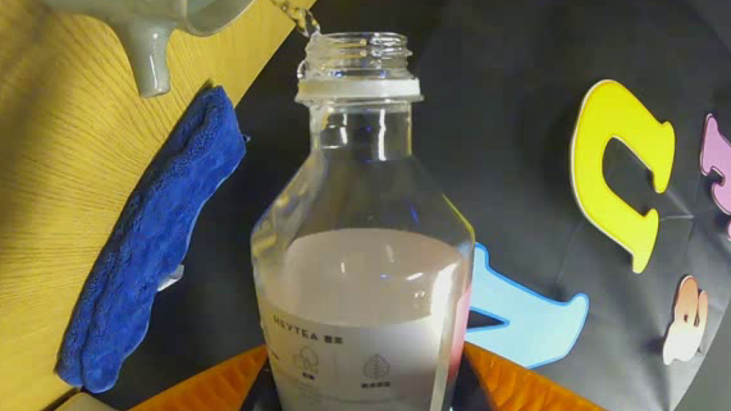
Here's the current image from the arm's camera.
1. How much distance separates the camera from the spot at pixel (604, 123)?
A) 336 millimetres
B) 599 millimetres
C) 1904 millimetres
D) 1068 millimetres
B) 599 millimetres
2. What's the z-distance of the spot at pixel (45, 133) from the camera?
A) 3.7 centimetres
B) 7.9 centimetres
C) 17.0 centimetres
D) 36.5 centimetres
C) 17.0 centimetres
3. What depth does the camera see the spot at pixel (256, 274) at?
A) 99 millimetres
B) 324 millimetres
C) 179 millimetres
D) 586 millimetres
A) 99 millimetres
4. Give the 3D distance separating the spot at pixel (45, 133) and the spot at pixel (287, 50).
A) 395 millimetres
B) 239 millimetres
A) 395 millimetres
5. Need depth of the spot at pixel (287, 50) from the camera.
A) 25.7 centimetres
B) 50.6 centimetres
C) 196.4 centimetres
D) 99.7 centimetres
B) 50.6 centimetres
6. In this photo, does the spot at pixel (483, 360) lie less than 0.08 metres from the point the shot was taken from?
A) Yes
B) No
B) No
